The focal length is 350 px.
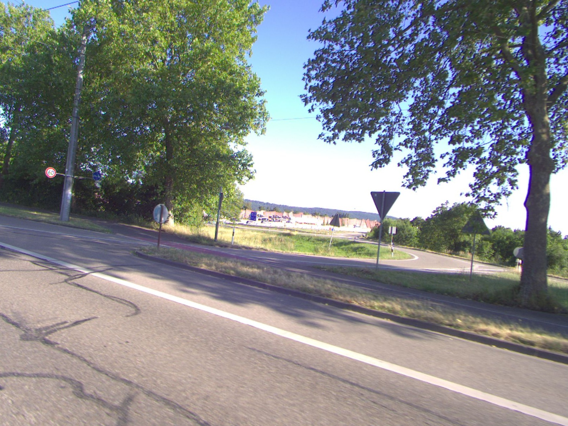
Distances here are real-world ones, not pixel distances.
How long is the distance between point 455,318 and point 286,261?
926 centimetres

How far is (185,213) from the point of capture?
98.2ft

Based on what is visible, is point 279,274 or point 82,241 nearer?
point 279,274

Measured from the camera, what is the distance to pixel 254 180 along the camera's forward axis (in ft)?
80.0

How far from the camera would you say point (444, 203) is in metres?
69.9

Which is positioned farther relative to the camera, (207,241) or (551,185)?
(207,241)

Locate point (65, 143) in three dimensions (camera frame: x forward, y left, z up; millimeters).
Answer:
(25363, 16261, 4992)

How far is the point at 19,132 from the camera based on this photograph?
24.4 m

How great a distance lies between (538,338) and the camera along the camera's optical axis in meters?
6.11

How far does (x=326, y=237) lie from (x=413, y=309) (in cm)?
7103

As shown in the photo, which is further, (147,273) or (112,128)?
(112,128)

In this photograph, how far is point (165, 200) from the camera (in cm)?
2483

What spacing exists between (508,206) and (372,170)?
4524 millimetres

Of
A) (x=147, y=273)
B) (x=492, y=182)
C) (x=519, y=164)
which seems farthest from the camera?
(x=519, y=164)

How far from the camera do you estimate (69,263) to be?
26.0ft

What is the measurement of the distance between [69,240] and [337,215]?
695 inches

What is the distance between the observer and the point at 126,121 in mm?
20111

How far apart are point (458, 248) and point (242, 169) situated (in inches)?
1791

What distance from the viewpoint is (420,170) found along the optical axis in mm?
14059

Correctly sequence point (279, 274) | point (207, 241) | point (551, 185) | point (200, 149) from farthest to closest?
point (200, 149) > point (207, 241) > point (551, 185) > point (279, 274)

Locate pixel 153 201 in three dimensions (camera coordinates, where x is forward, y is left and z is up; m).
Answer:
(29.83, 11.31, 0.92)

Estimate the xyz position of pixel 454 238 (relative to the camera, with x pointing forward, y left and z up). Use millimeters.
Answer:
(56446, -26678, -3936)

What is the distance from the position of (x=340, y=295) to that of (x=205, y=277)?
330cm
